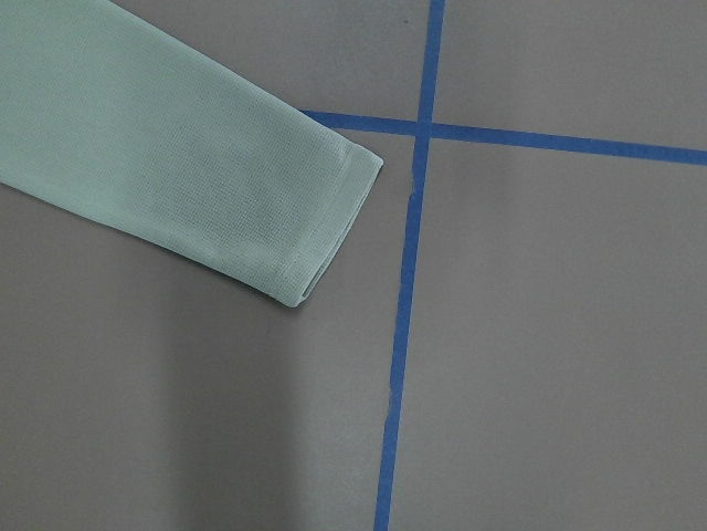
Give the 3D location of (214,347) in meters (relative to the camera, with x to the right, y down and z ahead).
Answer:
(-0.098, 0.059, 0.359)

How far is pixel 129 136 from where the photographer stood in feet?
1.163

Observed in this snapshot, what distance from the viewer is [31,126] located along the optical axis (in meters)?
0.354

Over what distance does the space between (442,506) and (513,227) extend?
204 mm

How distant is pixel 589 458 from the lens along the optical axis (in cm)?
36.4

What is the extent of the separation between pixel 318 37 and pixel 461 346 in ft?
0.779

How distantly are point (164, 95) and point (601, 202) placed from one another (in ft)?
1.030

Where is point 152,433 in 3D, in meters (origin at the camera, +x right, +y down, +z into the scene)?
(-0.143, 0.119, 0.361)

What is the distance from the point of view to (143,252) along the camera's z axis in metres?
0.357

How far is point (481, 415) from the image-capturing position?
1.188ft

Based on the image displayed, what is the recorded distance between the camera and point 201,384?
36.0cm

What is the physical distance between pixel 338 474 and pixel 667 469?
0.236 metres

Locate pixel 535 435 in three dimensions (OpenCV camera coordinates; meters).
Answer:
(0.128, 0.122, 0.363)

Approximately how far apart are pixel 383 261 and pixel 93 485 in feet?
0.853

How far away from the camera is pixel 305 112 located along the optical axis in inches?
14.01

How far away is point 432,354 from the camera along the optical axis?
1.183 feet

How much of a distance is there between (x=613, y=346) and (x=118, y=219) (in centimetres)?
35.9

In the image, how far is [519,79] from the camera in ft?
1.165
